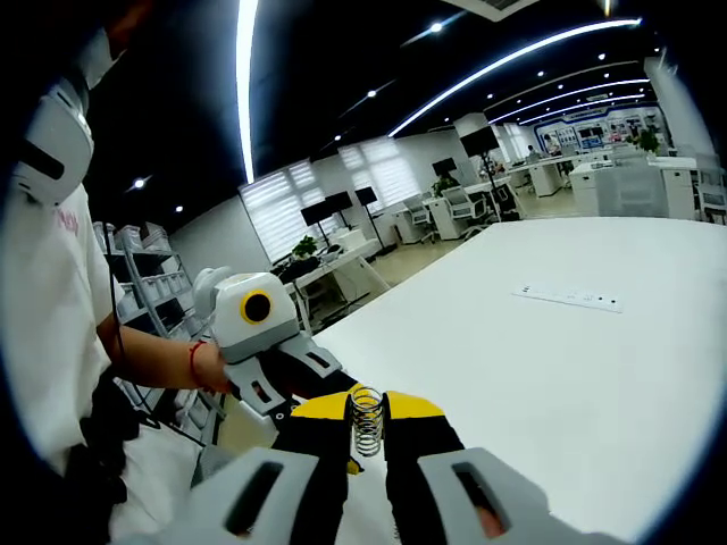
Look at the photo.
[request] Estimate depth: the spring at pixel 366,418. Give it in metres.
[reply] Approximately 0.101m.
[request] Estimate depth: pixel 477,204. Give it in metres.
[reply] Approximately 3.354m.
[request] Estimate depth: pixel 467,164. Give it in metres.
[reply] Approximately 5.271m.
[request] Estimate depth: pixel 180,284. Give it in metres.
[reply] Approximately 2.340m.
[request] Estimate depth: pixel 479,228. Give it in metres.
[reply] Approximately 3.548m.
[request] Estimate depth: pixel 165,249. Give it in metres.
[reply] Approximately 2.371m.
